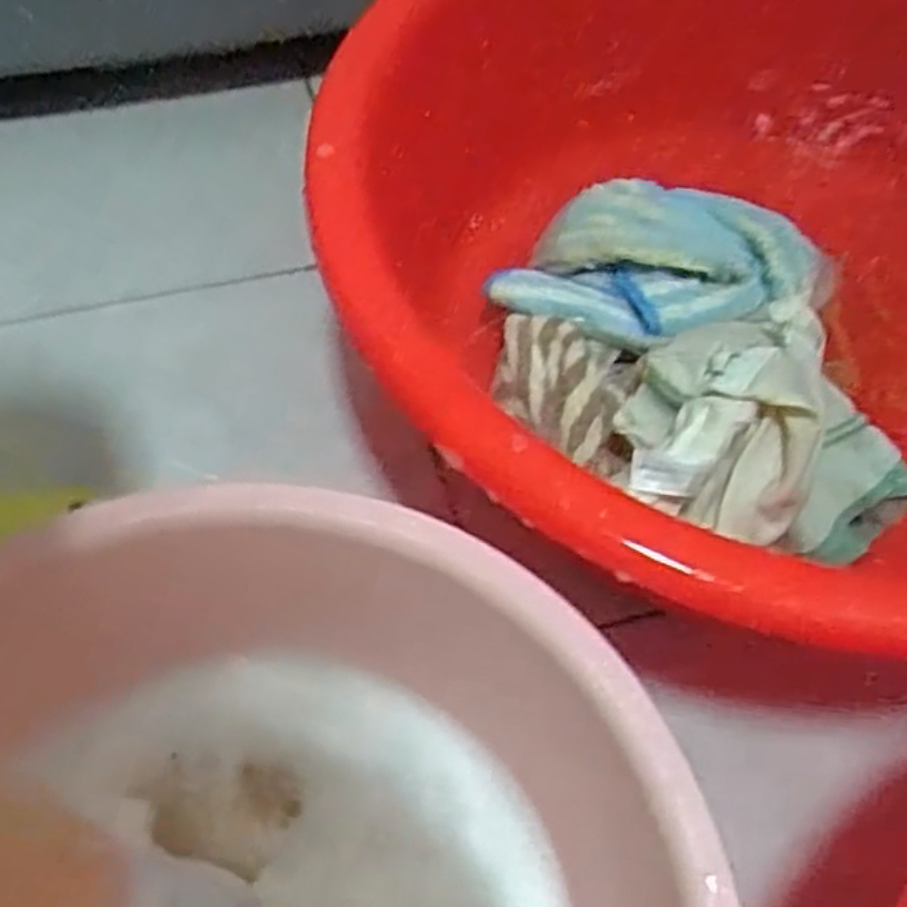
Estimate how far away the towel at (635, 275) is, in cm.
53.8
